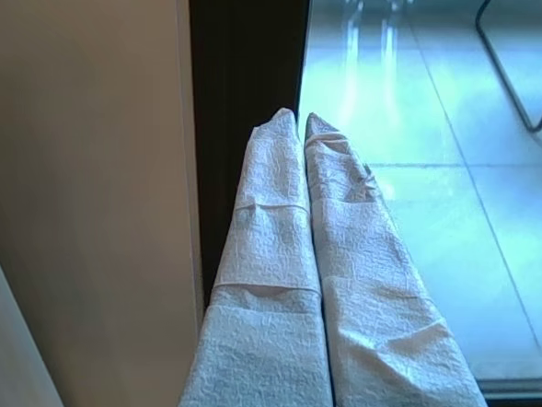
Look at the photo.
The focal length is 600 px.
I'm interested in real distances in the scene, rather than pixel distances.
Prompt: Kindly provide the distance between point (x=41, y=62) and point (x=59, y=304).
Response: ~323 mm

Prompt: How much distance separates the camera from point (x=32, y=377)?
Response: ~627 mm

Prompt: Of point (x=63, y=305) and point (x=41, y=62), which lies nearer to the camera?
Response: Point (x=41, y=62)

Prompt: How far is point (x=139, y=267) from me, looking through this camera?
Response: ~638 mm

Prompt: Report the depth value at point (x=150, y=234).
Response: ~603 mm

